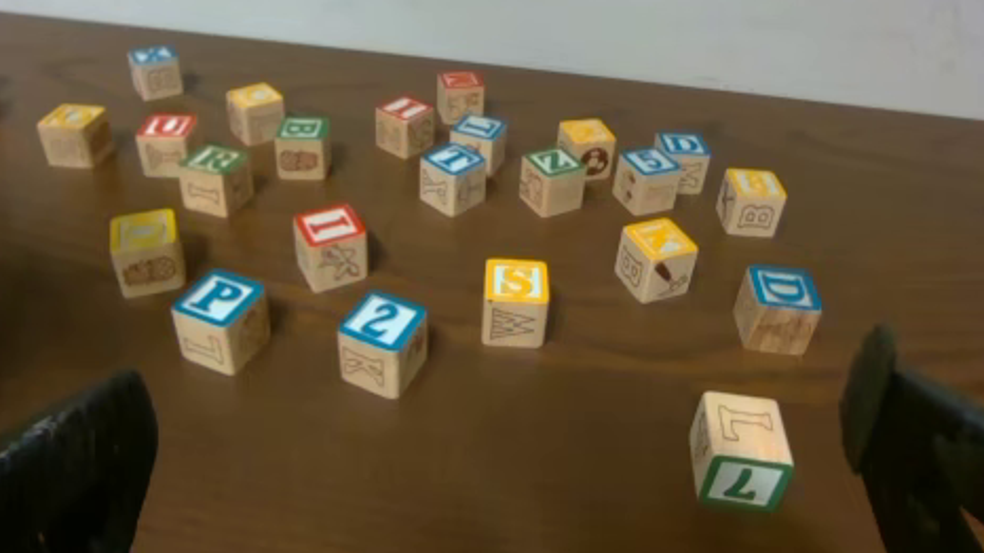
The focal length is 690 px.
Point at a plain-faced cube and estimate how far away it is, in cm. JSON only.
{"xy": [738, 435], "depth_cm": 25.9}
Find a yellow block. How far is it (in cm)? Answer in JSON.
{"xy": [516, 277], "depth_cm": 32.8}
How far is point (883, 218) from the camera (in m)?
0.451
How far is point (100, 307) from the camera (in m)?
0.336
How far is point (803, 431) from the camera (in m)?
0.301
